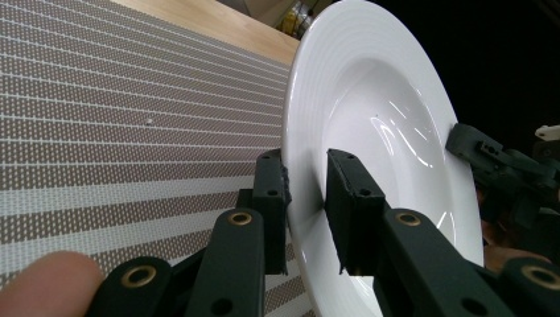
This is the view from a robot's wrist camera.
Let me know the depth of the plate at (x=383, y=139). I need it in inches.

approx. 8.0 inches

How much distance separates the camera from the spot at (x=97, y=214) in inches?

approx. 5.4 inches

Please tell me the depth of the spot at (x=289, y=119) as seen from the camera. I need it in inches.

approx. 3.8 inches

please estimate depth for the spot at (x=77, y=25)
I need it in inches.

approx. 7.2 inches

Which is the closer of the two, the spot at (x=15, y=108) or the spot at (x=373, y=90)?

the spot at (x=15, y=108)

